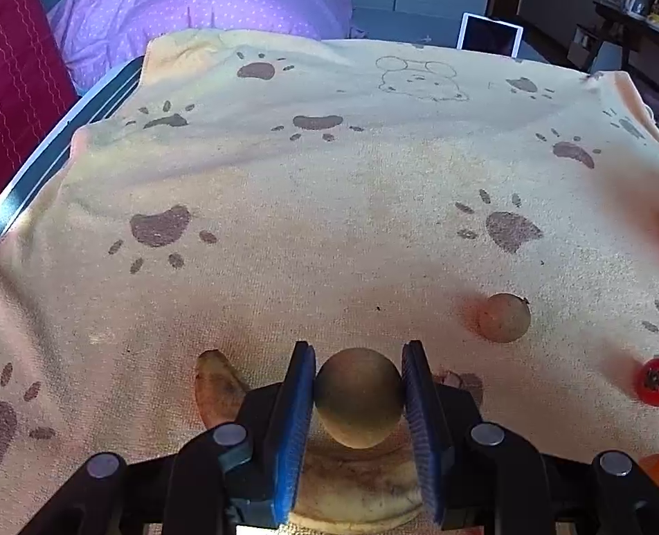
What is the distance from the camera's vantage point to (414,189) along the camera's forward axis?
0.29m

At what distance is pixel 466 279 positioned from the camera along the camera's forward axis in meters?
0.24

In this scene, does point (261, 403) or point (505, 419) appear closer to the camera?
point (261, 403)

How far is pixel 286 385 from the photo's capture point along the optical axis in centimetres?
10.1

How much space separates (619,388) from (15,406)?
326mm

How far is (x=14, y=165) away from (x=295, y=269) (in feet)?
2.77

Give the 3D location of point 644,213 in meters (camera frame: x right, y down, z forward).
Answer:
(0.277, -0.044, 0.299)

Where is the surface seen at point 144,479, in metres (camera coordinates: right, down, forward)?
(-0.038, 0.044, 0.074)

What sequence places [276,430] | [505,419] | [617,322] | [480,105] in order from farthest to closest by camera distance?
[480,105]
[617,322]
[505,419]
[276,430]

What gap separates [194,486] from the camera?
6.7cm

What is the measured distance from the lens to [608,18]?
2151 mm

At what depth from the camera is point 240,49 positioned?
1.477 feet

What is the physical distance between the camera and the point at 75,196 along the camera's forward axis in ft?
0.91

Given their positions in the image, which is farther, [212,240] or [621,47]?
[621,47]

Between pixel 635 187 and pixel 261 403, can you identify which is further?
pixel 635 187

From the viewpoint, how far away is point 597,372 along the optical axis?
20.2cm

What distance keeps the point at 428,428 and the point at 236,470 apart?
0.04m

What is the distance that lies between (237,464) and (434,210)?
23.8 centimetres

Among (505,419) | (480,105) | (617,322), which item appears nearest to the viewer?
(505,419)

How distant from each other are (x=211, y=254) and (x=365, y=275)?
0.09m

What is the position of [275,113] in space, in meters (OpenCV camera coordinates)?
(-0.049, -0.136, 0.360)

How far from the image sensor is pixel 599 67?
256.2 centimetres

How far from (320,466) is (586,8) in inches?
172.28
